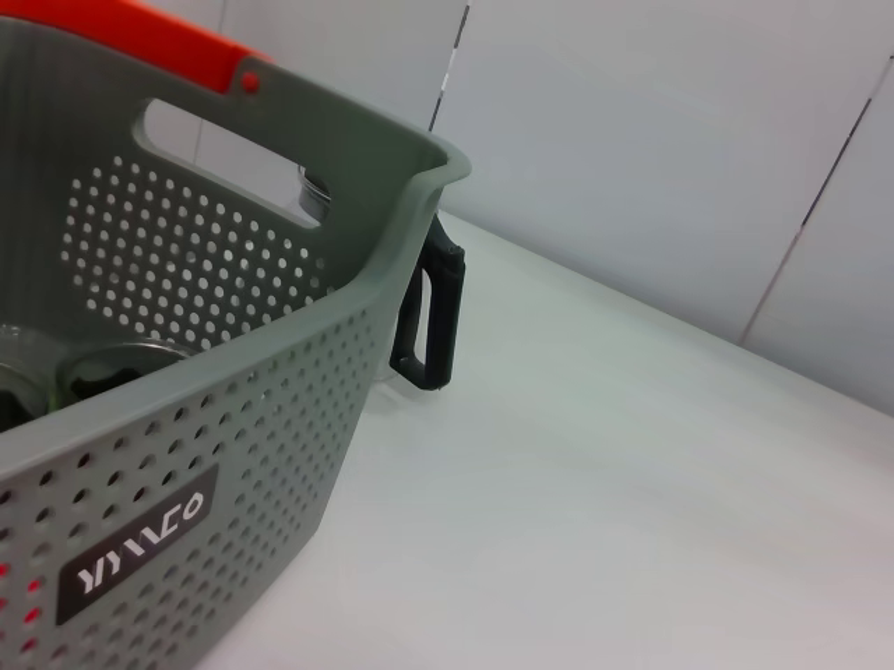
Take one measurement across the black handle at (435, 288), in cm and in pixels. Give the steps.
True size ~ 9.8 cm
Edge pixels: (417, 385), (446, 233)
Size in the image = sqrt((446 - 417)**2 + (385 - 233)**2) = 155 px
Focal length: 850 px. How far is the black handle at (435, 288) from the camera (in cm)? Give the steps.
Distance from the camera = focal length * true size / size in the image = 850 * 9.8 / 155 = 53.7 cm
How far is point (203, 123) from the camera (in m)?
0.595
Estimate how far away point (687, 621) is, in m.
0.442
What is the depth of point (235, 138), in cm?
62.8
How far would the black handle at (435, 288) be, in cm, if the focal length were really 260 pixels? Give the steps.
Distance from the camera = focal length * true size / size in the image = 260 * 9.8 / 155 = 16.4 cm
